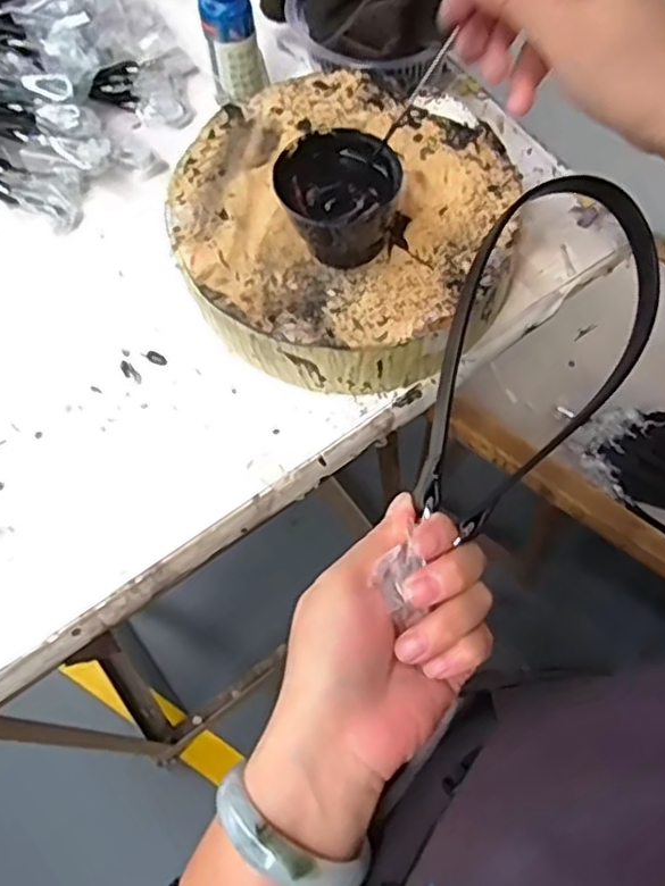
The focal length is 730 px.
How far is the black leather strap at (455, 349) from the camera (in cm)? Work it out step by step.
Edges: (628, 195), (452, 549)
True size: about 19.4 cm
Size in the image = sqrt((628 - 452)^2 + (549 - 195)^2) = 395 px
Distance from the camera = focal length * true size / size in the image = 730 * 19.4 / 395 = 35.9 cm
